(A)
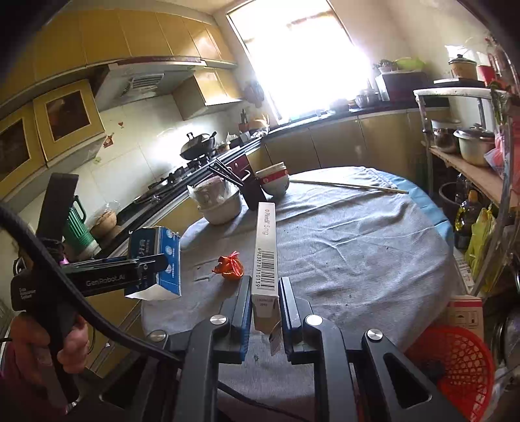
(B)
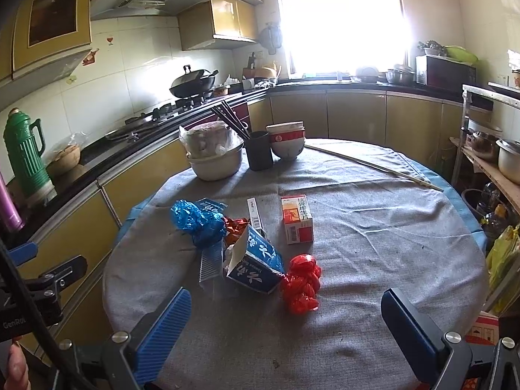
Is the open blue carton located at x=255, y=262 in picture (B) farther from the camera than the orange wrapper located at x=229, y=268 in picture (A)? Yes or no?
No.
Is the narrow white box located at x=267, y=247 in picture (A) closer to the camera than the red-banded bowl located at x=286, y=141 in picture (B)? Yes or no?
Yes.
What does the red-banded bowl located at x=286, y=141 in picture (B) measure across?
Roughly 4.0 inches.
